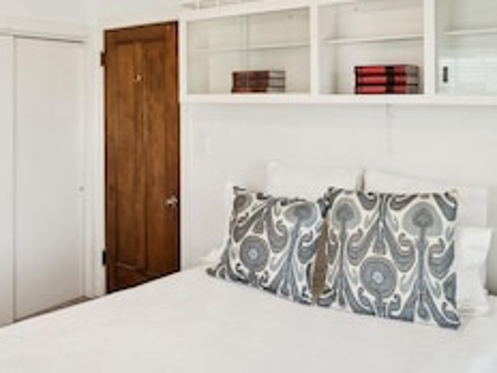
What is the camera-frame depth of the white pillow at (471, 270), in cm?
244.9
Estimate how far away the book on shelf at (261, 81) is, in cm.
329.6
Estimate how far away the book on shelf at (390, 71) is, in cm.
276.8
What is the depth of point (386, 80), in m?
2.773
